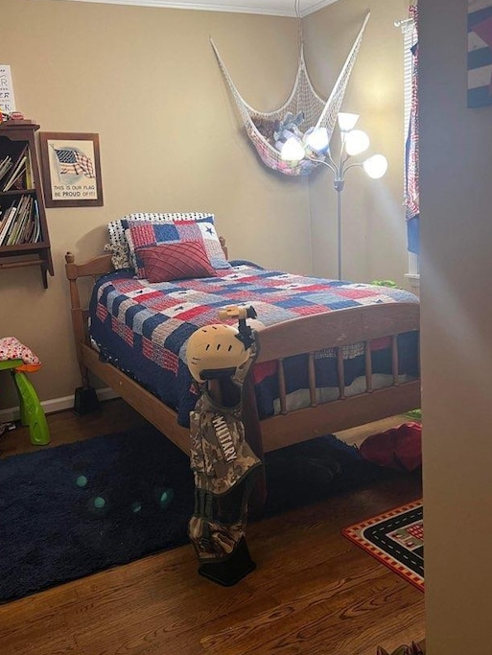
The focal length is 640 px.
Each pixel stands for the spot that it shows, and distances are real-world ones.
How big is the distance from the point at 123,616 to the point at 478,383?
1.55 metres

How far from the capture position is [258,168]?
4.52 metres

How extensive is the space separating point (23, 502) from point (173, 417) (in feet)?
2.68

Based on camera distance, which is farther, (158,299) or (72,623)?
(158,299)

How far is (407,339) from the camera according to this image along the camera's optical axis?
2.69 metres

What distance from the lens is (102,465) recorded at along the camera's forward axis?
3098mm

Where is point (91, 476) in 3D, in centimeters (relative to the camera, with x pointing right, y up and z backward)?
(-72, -69, -299)

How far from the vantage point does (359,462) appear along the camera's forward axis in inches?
116

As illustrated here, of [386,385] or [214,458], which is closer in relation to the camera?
[214,458]

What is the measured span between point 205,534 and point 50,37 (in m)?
3.03

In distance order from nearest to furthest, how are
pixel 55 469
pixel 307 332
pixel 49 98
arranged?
pixel 307 332, pixel 55 469, pixel 49 98

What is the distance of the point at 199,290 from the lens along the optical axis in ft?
11.1

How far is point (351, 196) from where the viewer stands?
4.32 meters

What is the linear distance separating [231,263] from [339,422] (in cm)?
193

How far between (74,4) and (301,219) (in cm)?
205

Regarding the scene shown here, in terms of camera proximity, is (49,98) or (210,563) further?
(49,98)

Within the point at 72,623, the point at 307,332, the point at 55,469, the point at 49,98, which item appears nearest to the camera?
the point at 72,623

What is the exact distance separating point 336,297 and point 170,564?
1.31 meters

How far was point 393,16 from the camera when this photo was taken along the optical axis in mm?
3715

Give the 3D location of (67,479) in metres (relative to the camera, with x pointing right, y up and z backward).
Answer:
(-0.83, -0.70, -2.97)

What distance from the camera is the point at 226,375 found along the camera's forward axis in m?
2.09

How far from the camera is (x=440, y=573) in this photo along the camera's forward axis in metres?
1.04

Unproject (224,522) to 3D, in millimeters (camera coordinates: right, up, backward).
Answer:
(-70, -642, -2123)
